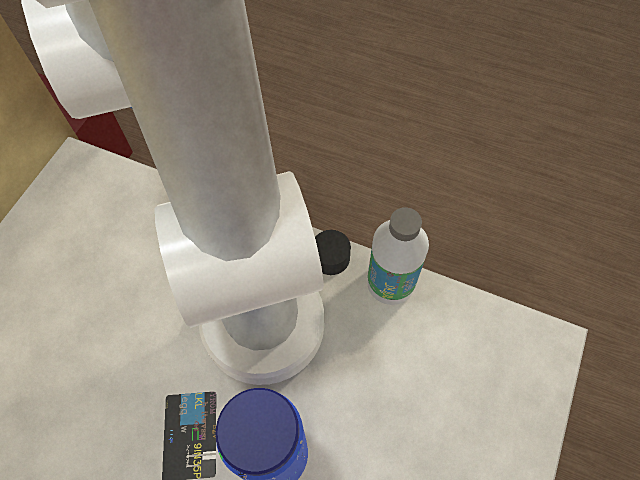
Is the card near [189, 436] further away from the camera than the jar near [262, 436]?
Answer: Yes.
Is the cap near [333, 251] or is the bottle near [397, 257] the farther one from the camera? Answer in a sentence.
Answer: Comparing the cap near [333, 251] with the bottle near [397, 257], the object at greater depth is the cap.
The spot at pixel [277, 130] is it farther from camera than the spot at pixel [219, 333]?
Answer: Yes.
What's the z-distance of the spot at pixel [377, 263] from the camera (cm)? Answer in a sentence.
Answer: The estimated depth of the spot at pixel [377, 263] from the camera is 58.4 centimetres.
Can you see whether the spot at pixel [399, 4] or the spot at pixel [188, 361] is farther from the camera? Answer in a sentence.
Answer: Ranking the spot at pixel [399, 4] and the spot at pixel [188, 361] by depth, the farther comes out as the spot at pixel [399, 4].
